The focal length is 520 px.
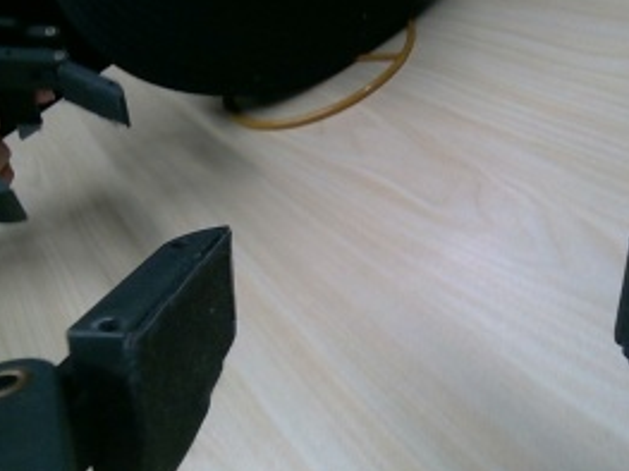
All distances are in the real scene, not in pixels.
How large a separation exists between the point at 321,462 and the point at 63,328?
0.195m

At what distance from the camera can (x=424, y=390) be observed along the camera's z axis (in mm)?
203

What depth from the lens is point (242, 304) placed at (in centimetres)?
27.5

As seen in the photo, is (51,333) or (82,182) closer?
(51,333)

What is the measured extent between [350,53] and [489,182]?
171 mm

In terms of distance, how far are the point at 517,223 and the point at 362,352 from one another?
0.092 metres

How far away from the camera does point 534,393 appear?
0.183m

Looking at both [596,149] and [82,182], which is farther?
[82,182]

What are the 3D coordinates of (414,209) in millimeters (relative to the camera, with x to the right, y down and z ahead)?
(53, -14, 265)

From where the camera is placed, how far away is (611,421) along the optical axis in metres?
0.166

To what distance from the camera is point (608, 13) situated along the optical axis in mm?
298

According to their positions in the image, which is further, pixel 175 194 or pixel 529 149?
pixel 175 194

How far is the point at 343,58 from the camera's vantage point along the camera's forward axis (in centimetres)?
37.2

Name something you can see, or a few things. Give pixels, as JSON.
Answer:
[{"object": "ring", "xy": [347, 99]}]

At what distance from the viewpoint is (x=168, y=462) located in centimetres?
7.7

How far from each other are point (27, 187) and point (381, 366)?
384mm

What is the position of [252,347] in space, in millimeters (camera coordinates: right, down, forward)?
(-29, 53, 255)

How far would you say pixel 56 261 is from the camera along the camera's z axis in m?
0.376
